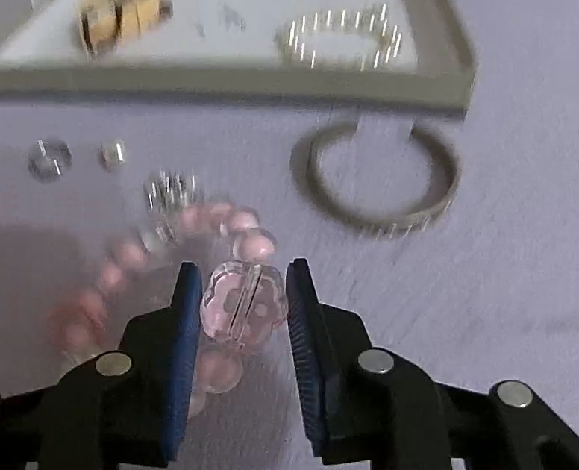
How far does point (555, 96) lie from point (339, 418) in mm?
248

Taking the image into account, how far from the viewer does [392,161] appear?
0.204 meters

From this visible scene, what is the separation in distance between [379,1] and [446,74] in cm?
13.6

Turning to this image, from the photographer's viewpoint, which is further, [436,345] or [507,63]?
[507,63]

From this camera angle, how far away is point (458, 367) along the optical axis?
0.483 feet

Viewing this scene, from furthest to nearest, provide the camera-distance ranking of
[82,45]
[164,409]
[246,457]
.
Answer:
[82,45] > [246,457] > [164,409]

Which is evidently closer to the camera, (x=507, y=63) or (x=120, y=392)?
(x=120, y=392)

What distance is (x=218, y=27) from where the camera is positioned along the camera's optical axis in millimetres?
276

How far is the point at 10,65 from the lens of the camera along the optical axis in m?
0.214

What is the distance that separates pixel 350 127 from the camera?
0.216m

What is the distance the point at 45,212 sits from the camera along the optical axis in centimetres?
18.6

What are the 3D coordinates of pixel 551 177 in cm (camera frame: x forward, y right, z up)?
(19.8, 12.8, 2.3)

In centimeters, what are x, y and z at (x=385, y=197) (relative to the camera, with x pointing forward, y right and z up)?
(19.2, 4.1, 1.5)

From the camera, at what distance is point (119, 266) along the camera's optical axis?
0.508ft

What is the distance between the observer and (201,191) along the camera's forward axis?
19.4 centimetres

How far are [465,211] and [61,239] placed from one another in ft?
0.562

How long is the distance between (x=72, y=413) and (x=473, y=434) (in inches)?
2.63

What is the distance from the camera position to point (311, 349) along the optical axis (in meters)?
0.088

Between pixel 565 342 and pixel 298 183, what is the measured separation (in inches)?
5.12

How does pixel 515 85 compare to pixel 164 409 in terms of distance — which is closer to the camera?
pixel 164 409

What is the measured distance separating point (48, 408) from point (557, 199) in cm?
21.0

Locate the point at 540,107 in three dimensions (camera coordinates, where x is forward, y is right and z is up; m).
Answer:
(0.229, 0.146, 0.066)

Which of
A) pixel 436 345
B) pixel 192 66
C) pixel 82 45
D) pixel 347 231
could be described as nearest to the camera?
pixel 436 345
